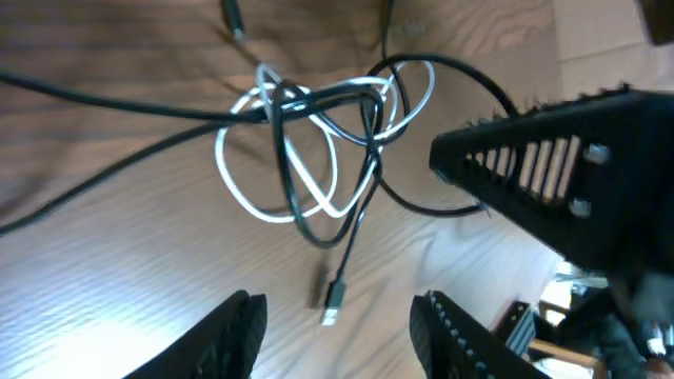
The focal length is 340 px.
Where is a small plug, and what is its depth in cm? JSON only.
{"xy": [338, 287], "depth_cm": 28.1}
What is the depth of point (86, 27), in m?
0.176
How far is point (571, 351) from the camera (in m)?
1.673
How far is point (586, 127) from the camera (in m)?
0.119
